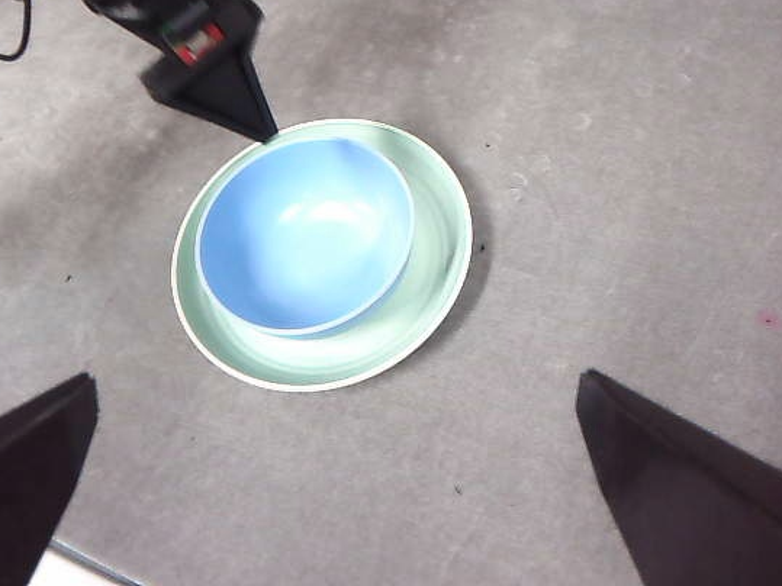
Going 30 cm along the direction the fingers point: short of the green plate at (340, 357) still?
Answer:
No
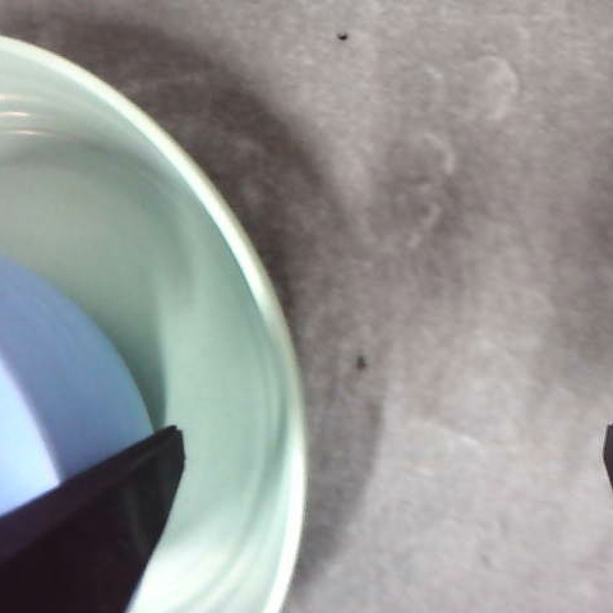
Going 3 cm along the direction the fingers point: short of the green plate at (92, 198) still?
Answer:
Yes
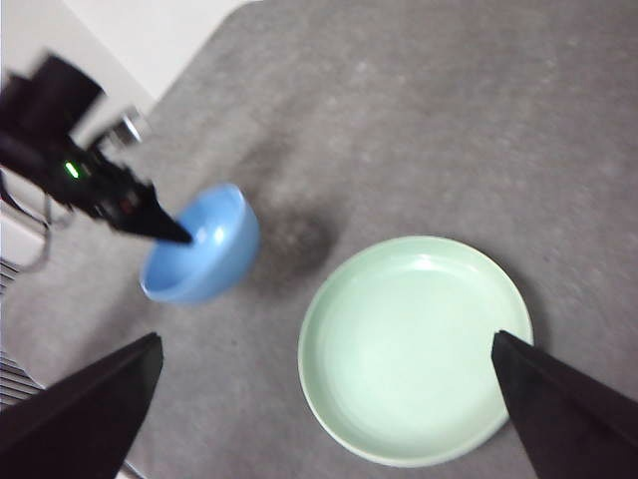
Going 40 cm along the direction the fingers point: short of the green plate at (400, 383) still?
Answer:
No
